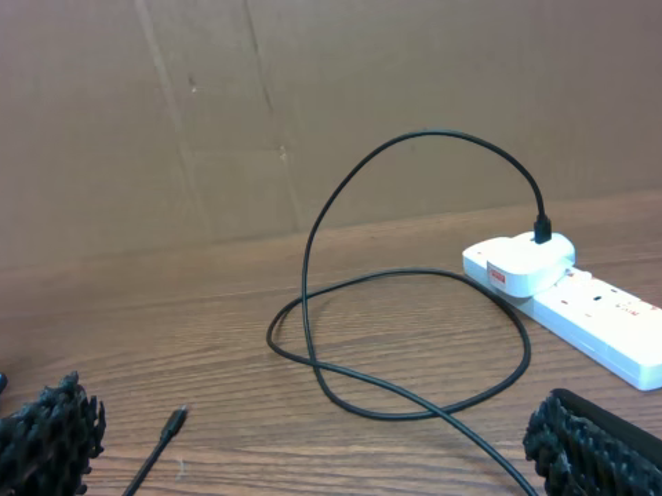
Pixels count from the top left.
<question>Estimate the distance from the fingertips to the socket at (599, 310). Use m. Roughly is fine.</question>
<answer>0.32 m</answer>
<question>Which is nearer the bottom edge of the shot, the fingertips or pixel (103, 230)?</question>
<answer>the fingertips</answer>
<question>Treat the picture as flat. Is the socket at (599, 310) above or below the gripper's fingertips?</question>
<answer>above</answer>
